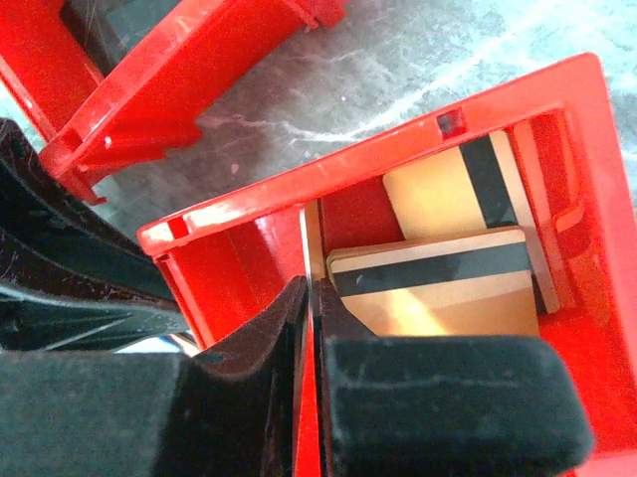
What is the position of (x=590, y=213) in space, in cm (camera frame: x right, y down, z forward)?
(7.2, -0.6, 10.5)

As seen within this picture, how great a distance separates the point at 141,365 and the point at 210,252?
16.6cm

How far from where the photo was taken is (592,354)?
145 millimetres

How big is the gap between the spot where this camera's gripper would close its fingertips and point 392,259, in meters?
0.04

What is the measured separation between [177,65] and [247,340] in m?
0.09

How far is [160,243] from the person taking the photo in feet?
0.44

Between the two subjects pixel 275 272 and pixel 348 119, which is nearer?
pixel 348 119

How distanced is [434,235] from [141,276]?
14.8 cm

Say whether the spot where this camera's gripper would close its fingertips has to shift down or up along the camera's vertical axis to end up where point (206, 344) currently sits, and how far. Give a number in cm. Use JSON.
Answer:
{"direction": "down", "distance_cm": 3.4}

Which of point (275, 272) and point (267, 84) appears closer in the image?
point (267, 84)

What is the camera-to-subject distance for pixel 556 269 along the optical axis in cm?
17.5

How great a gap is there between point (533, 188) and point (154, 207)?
19.3 cm

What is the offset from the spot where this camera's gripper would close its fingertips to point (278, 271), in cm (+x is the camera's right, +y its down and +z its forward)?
(-2.3, 0.3, 6.1)

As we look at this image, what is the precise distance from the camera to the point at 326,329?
91mm

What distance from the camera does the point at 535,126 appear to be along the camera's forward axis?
0.15 m

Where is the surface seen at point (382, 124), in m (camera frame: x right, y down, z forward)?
(0.026, -0.051, 0.179)

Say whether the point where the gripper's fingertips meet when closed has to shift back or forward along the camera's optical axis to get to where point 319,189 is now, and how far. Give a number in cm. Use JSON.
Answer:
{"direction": "back", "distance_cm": 3.7}

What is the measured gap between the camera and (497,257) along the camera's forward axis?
0.17 metres

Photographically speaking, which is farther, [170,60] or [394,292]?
[394,292]

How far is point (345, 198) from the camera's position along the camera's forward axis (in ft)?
0.63

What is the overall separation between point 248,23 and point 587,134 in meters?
0.11

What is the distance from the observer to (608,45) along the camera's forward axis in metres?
0.15

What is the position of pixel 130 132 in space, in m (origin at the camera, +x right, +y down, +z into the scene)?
(-0.073, -0.039, 0.146)

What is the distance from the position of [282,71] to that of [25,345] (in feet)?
0.53

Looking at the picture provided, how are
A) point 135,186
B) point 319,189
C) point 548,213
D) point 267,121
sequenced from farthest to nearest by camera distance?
1. point 135,186
2. point 267,121
3. point 548,213
4. point 319,189

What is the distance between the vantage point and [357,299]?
7.42 inches

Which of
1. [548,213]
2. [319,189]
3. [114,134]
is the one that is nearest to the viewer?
[319,189]
